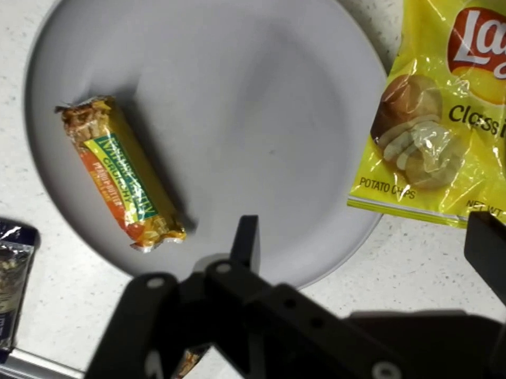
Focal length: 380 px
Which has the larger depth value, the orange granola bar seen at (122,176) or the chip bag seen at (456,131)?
orange granola bar
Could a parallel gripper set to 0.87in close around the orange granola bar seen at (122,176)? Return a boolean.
false
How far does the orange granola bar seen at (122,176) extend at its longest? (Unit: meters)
0.117
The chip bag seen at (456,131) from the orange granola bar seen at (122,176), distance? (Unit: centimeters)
22.1
